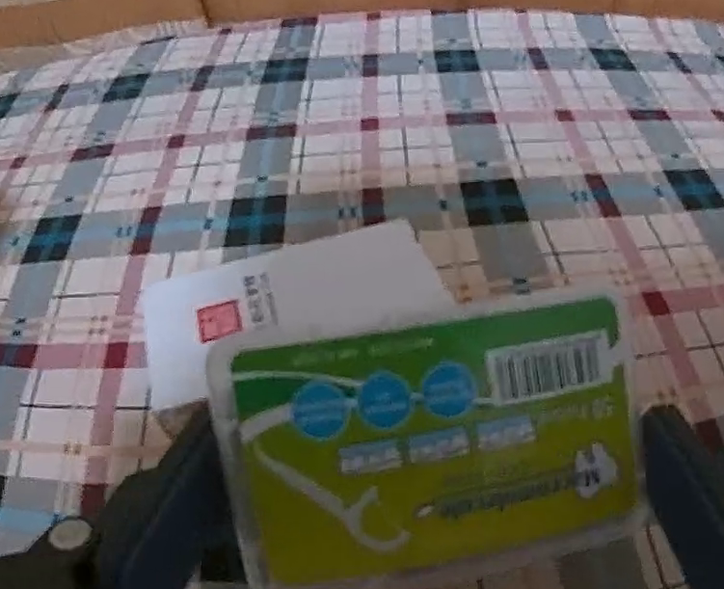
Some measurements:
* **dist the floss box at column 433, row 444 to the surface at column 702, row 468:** 46mm
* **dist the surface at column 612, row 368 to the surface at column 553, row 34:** 254mm
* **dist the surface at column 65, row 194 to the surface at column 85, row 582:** 191mm
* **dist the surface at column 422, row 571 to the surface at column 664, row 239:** 148mm
